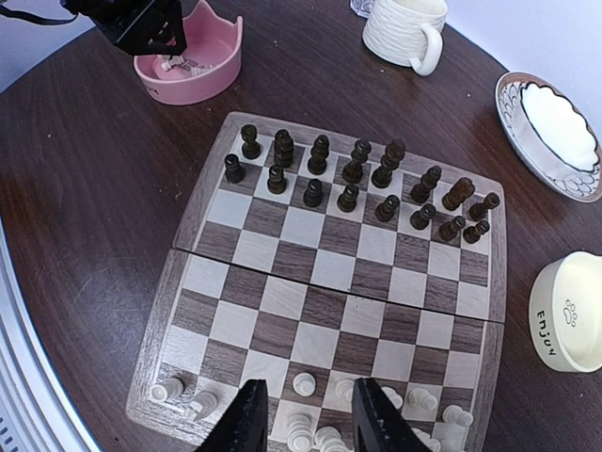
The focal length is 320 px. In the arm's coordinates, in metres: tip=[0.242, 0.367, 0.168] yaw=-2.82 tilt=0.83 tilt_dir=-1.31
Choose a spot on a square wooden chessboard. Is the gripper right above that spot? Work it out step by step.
Square wooden chessboard: pixel (278, 287)
Going straight down, the gripper lands at: (298, 374)
Gap right in the picture ≈ -0.015 m
Gap up in the picture ≈ 0.064 m
Picture right, in the arm's axes = (cos(yaw), sin(yaw)) = (cos(-2.82), sin(-2.82)) = (-0.949, -0.316)
Picture up, in the arm's axes = (-sin(yaw), cos(yaw)) = (0.316, -0.949)
Move = gap right · picture right + gap up · picture up = -0.015 · (-0.949, -0.316) + 0.064 · (0.316, -0.949) = (0.034, -0.056) m
Goal = tip + move = (0.242, 0.367) + (0.034, -0.056) = (0.276, 0.311) m
Distance to move = √(0.034² + (-0.056)²) = 0.066 m
Lined up (within 0.02 m)? 0.066 ≥ 0.02, so no
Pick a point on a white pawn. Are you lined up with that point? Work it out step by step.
White pawn: pixel (454, 414)
Going straight down, the gripper lands at: (298, 374)
Gap right in the picture ≈ 0.116 m
Gap up in the picture ≈ -0.042 m
Picture right, in the arm's axes = (cos(yaw), sin(yaw)) = (cos(-2.82), sin(-2.82)) = (-0.949, -0.316)
Picture up, in the arm's axes = (-sin(yaw), cos(yaw)) = (0.316, -0.949)
Move = gap right · picture right + gap up · picture up = 0.116 · (-0.949, -0.316) + (-0.042) · (0.316, -0.949) = (-0.123, 0.003) m
Goal = tip + move = (0.242, 0.367) + (-0.123, 0.003) = (0.119, 0.370) m
Distance to move = √((-0.123)² + 0.003²) = 0.123 m
Lined up (within 0.02 m)? 0.123 ≥ 0.02, so no
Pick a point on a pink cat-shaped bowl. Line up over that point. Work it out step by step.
Pink cat-shaped bowl: pixel (213, 38)
Going straight down, the gripper lands at: (298, 374)
Gap right in the picture ≈ -0.109 m
Gap up in the picture ≈ 0.372 m
Picture right, in the arm's axes = (cos(yaw), sin(yaw)) = (cos(-2.82), sin(-2.82)) = (-0.949, -0.316)
Picture up, in the arm's axes = (-sin(yaw), cos(yaw)) = (0.316, -0.949)
Move = gap right · picture right + gap up · picture up = -0.109 · (-0.949, -0.316) + 0.372 · (0.316, -0.949) = (0.221, -0.319) m
Goal = tip + move = (0.242, 0.367) + (0.221, -0.319) = (0.463, 0.048) m
Distance to move = √(0.221² + (-0.319)²) = 0.388 m
Already lined up (within 0.02 m)? 0.388 ≥ 0.02, so no
